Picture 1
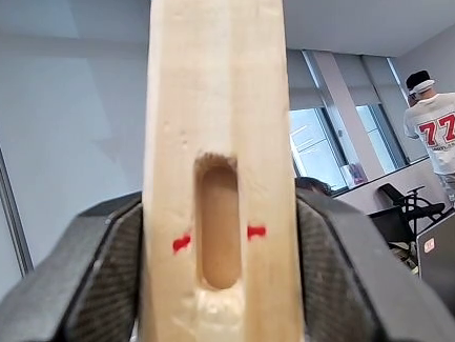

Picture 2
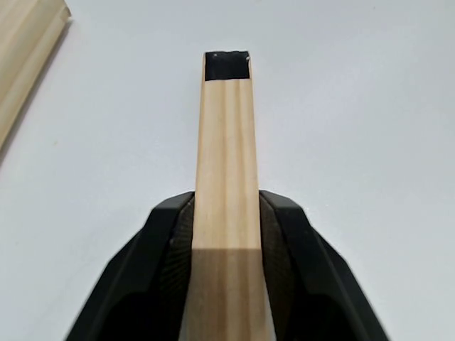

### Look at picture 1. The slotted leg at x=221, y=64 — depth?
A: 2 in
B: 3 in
B

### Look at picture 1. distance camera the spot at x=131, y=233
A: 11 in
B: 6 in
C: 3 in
C

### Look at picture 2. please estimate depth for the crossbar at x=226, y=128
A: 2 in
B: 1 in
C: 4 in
C

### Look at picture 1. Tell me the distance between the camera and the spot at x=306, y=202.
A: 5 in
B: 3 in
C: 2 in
B

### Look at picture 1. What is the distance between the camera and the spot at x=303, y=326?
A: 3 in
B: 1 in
A

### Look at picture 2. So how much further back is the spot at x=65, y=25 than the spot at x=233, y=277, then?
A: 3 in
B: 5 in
A

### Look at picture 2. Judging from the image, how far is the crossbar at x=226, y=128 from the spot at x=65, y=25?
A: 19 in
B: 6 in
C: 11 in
B

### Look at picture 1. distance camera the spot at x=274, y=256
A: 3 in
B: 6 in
A

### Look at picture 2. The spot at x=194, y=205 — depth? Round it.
4 in

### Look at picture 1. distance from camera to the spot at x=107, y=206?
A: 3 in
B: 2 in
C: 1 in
A

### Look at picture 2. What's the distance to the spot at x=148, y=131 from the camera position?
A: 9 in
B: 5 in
B

